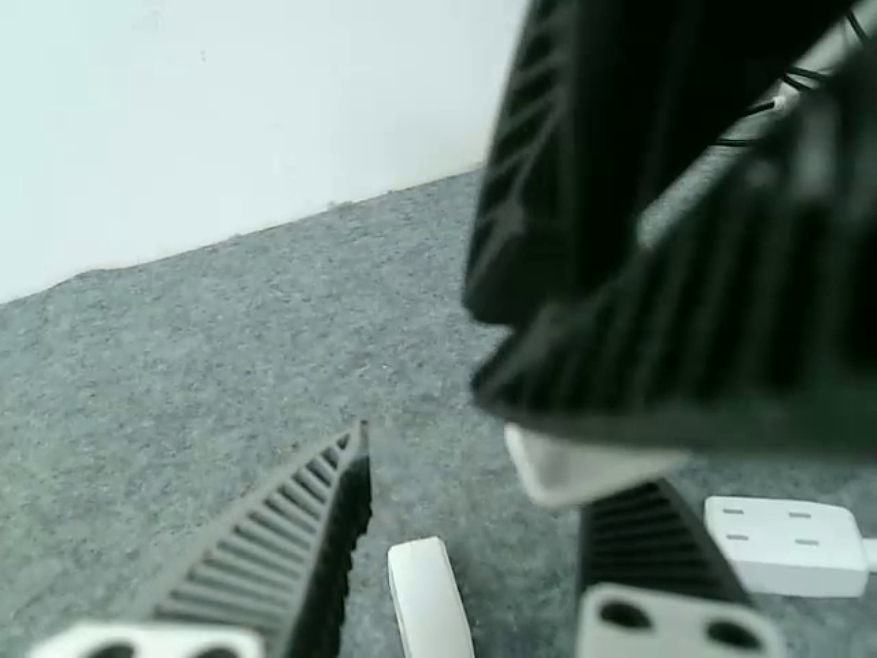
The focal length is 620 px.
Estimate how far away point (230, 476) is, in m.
0.291
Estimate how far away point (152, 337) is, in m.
0.377
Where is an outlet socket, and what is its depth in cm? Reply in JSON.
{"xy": [788, 547], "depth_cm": 22.0}
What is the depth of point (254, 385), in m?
0.335
